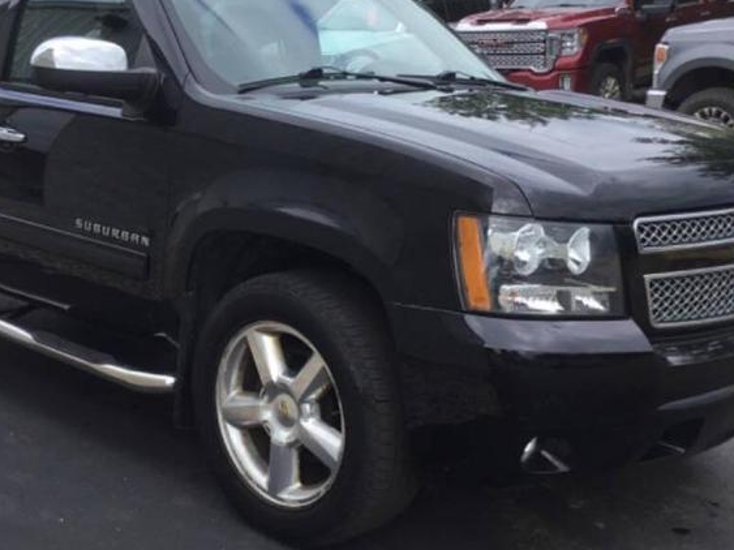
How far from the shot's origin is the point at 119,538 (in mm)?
3588

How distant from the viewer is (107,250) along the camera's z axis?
3.94m

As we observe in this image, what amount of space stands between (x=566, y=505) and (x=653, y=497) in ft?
1.03

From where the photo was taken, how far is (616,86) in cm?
1280

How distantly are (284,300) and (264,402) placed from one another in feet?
1.22

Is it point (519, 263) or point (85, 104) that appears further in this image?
point (85, 104)

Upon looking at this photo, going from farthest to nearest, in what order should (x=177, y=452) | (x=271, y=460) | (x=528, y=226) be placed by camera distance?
(x=177, y=452) > (x=271, y=460) > (x=528, y=226)

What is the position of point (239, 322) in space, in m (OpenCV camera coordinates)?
(-0.40, 0.15, 3.48)

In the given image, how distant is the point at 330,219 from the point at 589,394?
863mm

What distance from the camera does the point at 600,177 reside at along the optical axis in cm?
312

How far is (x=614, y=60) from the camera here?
41.3 ft

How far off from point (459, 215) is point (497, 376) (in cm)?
43

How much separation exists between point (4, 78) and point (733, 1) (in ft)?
43.4

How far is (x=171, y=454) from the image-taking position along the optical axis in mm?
4282

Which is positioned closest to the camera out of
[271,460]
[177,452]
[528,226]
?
[528,226]

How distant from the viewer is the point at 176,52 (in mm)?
3802

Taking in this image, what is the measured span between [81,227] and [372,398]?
1453 mm

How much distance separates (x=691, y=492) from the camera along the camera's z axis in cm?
404

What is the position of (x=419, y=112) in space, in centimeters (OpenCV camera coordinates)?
(17, -52, 361)

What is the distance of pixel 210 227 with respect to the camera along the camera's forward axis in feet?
11.6

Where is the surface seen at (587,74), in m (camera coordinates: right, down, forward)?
(2.32, -2.11, 12.04)

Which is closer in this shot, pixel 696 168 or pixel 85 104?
pixel 696 168
